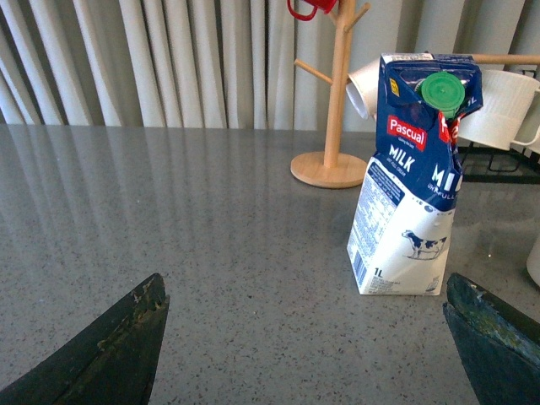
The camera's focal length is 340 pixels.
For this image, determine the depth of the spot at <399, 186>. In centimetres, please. 26.4
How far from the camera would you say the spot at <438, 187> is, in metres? 0.228
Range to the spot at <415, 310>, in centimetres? 29.1
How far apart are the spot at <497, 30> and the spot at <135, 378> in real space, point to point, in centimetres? 81.3
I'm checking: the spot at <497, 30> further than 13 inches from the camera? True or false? True
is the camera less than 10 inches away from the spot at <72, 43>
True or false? False
